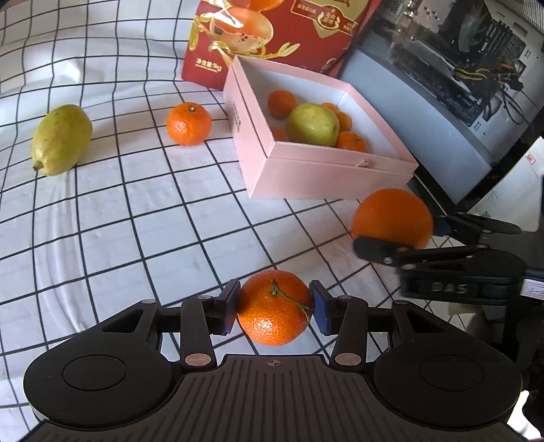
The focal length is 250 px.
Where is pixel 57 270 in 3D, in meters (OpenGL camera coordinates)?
(-0.158, -0.034, -0.136)

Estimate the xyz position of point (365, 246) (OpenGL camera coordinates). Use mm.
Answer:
(72, -17, -187)

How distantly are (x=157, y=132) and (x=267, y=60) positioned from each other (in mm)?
178

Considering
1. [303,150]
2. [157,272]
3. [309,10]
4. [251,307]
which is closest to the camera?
[251,307]

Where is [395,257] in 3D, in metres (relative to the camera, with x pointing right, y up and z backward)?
(0.084, -0.023, -0.159)

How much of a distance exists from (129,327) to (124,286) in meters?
0.09

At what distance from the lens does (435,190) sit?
318 mm

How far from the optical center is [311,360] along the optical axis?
0.06 meters

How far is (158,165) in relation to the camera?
0.727ft

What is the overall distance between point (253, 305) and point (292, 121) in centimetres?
22.0

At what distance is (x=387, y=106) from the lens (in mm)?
351

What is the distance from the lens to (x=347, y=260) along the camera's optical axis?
231 millimetres

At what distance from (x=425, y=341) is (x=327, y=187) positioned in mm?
202

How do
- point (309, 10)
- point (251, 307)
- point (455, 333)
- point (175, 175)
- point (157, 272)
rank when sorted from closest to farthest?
point (455, 333)
point (251, 307)
point (157, 272)
point (175, 175)
point (309, 10)

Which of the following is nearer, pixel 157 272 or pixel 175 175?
pixel 157 272

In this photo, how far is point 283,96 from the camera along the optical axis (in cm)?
30.8

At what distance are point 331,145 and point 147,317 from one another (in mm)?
260

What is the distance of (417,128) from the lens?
0.32 meters

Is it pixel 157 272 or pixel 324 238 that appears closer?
pixel 157 272

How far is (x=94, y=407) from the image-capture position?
0.04 m

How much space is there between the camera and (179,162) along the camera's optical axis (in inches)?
9.11

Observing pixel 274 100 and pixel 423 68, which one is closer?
pixel 274 100

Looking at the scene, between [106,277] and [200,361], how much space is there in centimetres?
13.3
